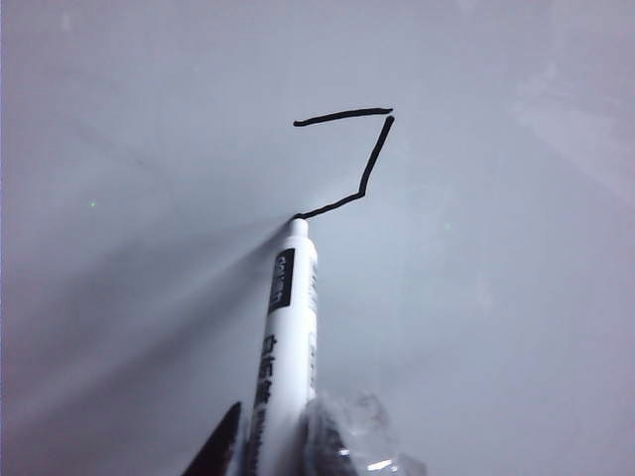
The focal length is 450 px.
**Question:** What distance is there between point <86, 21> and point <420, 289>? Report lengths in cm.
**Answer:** Approximately 15.7 cm.

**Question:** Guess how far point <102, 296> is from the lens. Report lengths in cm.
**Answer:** About 18.6 cm from the camera.

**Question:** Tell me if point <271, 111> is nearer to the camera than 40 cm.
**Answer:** Yes

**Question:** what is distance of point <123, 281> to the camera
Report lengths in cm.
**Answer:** That's 18.7 cm.

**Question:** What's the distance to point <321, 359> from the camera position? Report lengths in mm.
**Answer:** About 201 mm from the camera.

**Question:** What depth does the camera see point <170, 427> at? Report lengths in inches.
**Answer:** I'd say 7.7 in.

